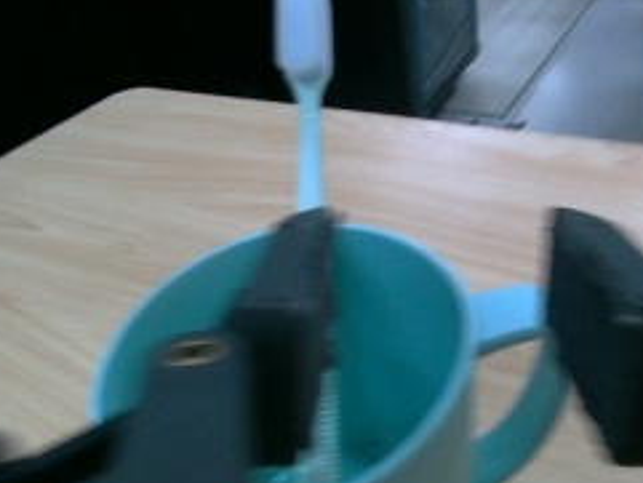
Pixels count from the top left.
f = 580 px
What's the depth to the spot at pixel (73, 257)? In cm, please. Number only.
36.5

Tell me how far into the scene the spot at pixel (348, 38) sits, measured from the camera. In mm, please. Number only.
1423

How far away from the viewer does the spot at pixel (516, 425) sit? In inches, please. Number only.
6.9

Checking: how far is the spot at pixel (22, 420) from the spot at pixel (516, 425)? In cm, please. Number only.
21.3

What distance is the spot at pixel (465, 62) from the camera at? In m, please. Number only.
1.951

